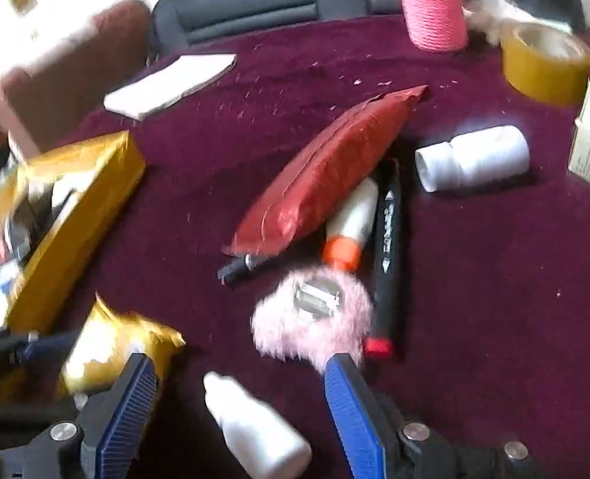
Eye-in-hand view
At what distance from the camera does the spot at (254, 370) appear?
171 millimeters
Find out if the white dropper bottle at (256, 433) is farther than 200 millimeters from the camera
True or false?
false
From where this photo was taken, how far away is the spot at (89, 99)?
1268 millimeters
In this image, which is closer: the spot at (252, 37) or the black marker at (385, 260)?
the black marker at (385, 260)
Looking at this photo, what's the depth of the spot at (13, 250)?
255 millimeters
